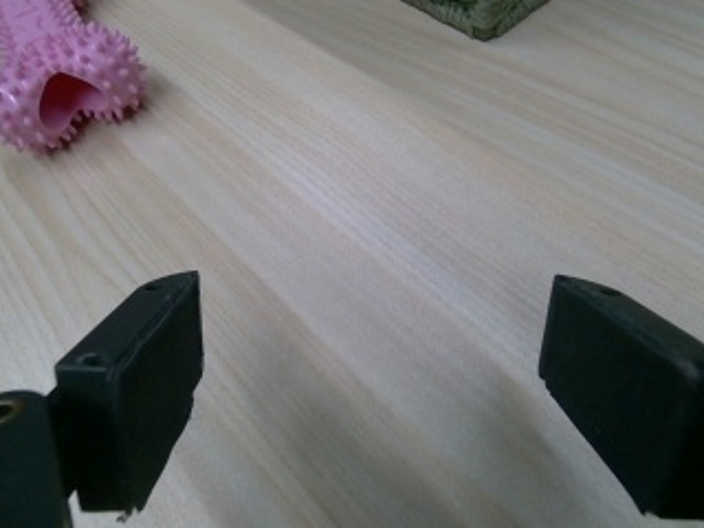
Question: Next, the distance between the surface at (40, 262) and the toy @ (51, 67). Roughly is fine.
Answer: The direct distance between the surface at (40, 262) and the toy @ (51, 67) works out to 7 centimeters.

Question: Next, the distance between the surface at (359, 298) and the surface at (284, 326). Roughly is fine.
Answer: The direct distance between the surface at (359, 298) and the surface at (284, 326) works out to 2 centimeters.

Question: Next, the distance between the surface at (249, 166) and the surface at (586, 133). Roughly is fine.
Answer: The direct distance between the surface at (249, 166) and the surface at (586, 133) works out to 11 centimeters.

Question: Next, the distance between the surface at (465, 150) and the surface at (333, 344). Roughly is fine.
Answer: The direct distance between the surface at (465, 150) and the surface at (333, 344) works out to 8 centimeters.

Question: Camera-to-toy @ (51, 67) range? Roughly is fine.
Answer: The distance between the lens and the toy @ (51, 67) is 16 centimeters.

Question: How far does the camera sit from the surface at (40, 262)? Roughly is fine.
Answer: Seen from the camera, the surface at (40, 262) lies at a depth of 15 centimeters.

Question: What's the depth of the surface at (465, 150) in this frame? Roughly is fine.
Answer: The camera is separated from the surface at (465, 150) by 16 centimeters.

